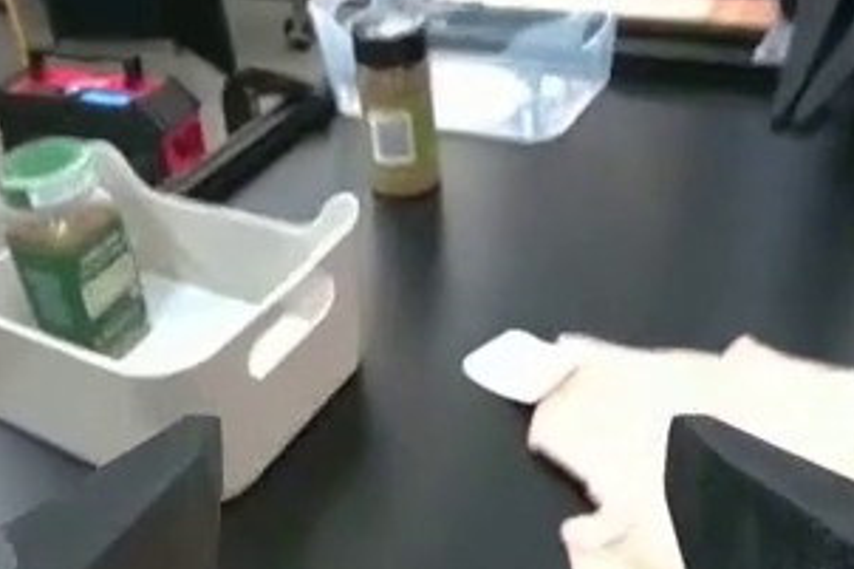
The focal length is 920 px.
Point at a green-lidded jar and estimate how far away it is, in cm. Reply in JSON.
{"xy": [63, 222], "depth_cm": 41.9}
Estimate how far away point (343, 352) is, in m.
0.422
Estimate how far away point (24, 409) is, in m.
0.411
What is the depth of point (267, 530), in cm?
37.0
